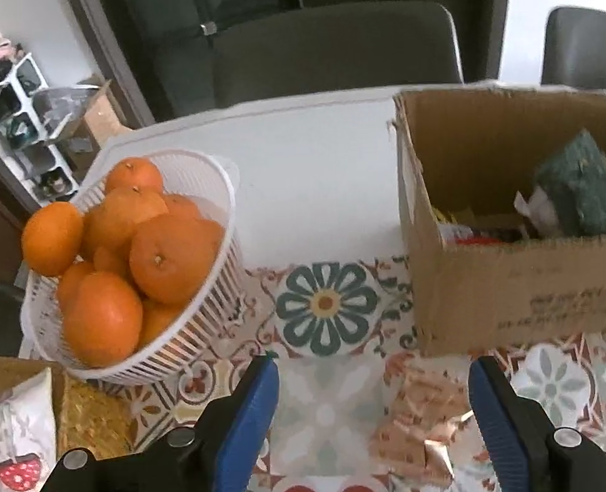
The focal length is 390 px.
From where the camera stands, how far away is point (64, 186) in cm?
158.0

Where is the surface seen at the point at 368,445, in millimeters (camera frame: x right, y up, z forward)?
(45, -152, 262)

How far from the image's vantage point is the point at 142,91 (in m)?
1.542

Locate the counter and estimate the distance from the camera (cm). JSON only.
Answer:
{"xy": [316, 166], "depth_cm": 44.7}

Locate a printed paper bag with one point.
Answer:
[12,441]

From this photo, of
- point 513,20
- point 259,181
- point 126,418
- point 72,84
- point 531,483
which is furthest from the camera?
point 72,84

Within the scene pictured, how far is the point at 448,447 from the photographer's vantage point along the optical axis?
0.804ft

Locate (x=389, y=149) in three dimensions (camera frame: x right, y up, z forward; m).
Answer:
(0.100, 0.116, 0.441)

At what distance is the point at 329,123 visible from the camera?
0.492m

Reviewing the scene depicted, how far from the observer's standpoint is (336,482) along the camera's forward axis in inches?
9.88

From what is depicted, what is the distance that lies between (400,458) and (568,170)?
243 mm

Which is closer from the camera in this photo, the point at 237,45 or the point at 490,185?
the point at 490,185

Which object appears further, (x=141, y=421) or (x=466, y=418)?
(x=141, y=421)

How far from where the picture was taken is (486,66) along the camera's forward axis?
1.230 meters

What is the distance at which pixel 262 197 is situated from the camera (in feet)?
1.429

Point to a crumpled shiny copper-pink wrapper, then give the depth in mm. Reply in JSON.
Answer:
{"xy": [428, 429], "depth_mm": 228}

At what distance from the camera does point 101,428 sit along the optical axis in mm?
271

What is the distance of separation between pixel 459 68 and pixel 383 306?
389 mm

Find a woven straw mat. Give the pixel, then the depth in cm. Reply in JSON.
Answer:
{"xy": [90, 404], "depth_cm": 27.1}

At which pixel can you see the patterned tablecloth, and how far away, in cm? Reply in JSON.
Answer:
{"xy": [328, 304], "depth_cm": 34.0}

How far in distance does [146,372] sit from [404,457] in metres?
0.222

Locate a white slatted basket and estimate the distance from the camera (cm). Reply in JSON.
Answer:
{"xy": [191, 335], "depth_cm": 30.2}

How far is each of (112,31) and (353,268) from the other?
153.9cm
